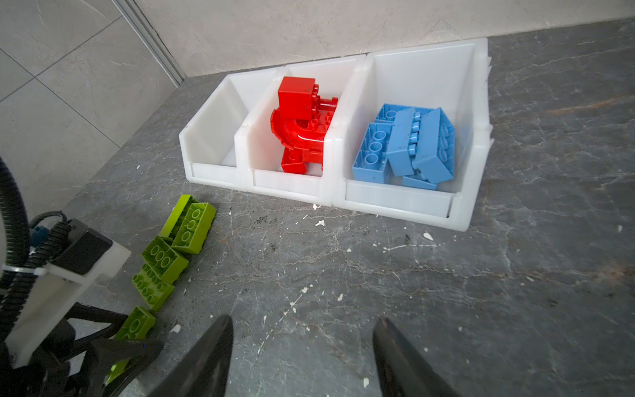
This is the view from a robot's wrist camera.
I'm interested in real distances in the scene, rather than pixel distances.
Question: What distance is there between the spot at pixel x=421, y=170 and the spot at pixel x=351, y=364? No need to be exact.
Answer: 17 centimetres.

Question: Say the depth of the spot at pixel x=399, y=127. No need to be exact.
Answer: 23 centimetres.

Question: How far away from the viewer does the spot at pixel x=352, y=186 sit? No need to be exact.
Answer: 22 centimetres.

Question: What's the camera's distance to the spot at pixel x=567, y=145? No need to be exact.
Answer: 22 centimetres.

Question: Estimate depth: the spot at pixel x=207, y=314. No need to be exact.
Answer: 25 centimetres.

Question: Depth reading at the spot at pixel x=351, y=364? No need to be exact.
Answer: 18 centimetres.

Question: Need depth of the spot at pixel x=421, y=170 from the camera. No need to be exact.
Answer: 21 centimetres.

